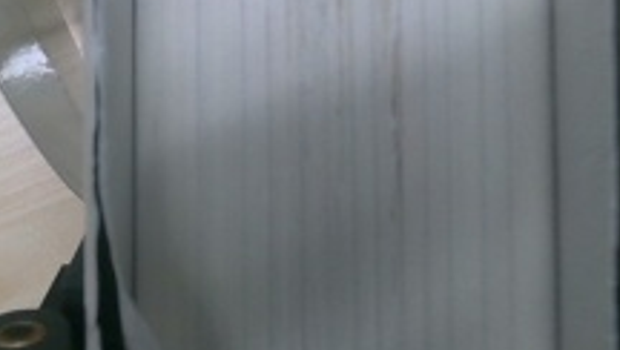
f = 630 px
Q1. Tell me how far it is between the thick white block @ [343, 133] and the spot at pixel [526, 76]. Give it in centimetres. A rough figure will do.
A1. 2 centimetres.

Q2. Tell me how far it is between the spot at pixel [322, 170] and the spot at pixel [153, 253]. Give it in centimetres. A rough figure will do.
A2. 2 centimetres.

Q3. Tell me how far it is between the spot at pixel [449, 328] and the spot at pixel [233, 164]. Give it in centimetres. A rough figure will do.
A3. 3 centimetres.

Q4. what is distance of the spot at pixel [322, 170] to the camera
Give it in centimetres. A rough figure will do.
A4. 7 centimetres.

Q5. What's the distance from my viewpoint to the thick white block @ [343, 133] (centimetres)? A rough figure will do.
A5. 7 centimetres.

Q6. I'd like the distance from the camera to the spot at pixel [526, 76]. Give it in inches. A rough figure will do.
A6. 3 inches.

